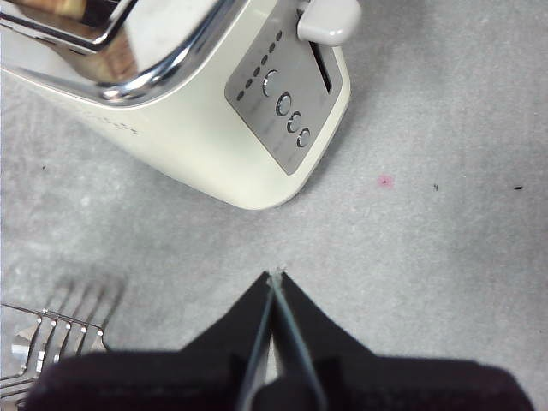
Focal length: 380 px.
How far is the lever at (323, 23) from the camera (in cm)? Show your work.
Actual size ≈ 3.1 cm
Edge pixels: (298, 23), (359, 23)
Apparent size = 359 − 298 = 61 px
Depth = focal length × actual size ÷ apparent size = 380 × 3.1 ÷ 61 = 19.3 cm
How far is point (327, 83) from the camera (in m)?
0.266
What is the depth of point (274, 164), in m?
0.257
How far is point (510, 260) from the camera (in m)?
0.259
